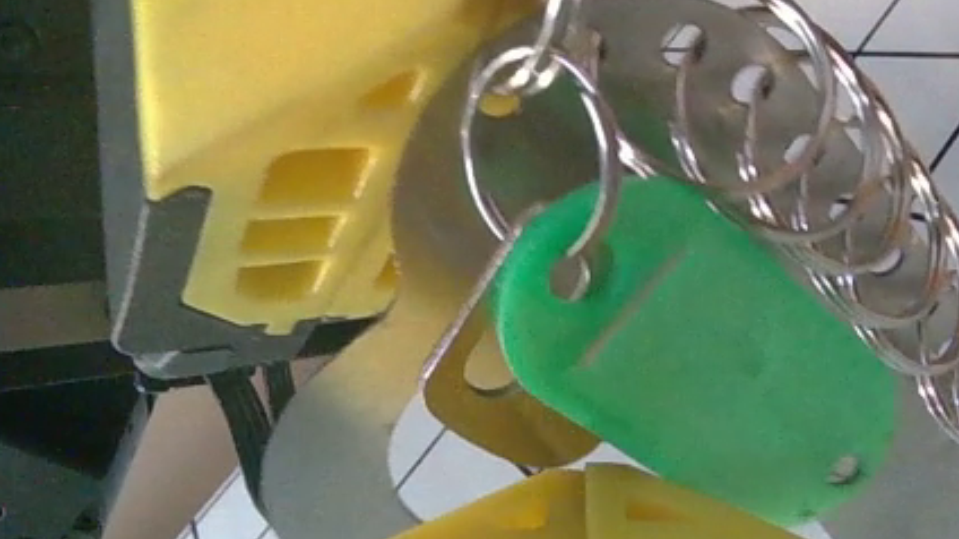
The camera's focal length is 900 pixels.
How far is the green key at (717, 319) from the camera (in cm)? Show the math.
Physical size ~ 2.5 cm
Edges: (634, 456), (763, 246)
Size in pixels = sqrt((763 - 634)**2 + (456 - 246)**2) = 246 px
Depth = focal length * physical size / size in pixels = 900 * 2.5 / 246 = 9.1 cm
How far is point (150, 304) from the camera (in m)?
0.096
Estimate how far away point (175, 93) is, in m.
0.075
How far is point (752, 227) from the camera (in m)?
0.091
